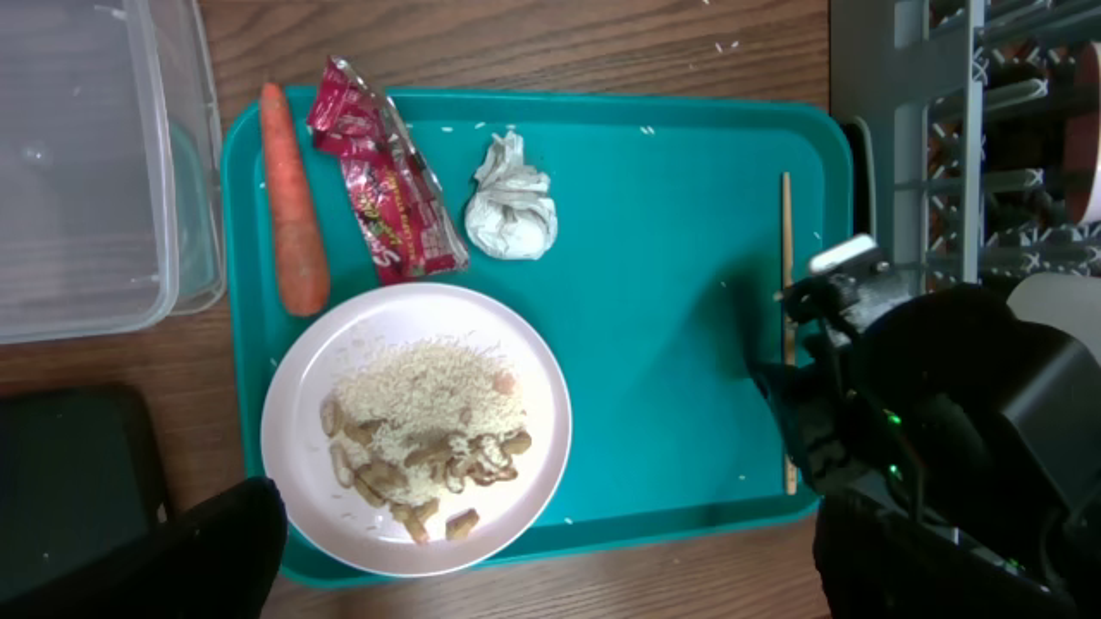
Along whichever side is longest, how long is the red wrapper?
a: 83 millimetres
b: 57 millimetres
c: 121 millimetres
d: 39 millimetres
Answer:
c
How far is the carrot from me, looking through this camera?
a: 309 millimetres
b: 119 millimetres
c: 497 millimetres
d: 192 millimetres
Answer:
a
